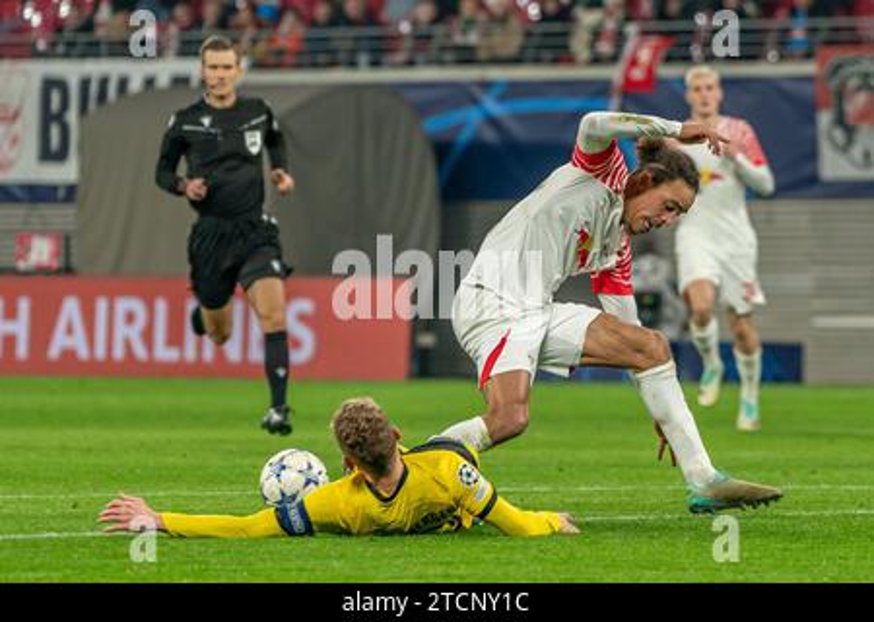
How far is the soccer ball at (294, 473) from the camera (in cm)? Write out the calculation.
Opposite edges: (259, 478), (329, 478)
Real span ≈ 30.5 cm
Span in the image = 329 - 259 = 70 px
Focal length ≈ 2180 px
Depth = focal length · real span / span in the image = 2180 · 30.5 / 70 = 949.9 cm
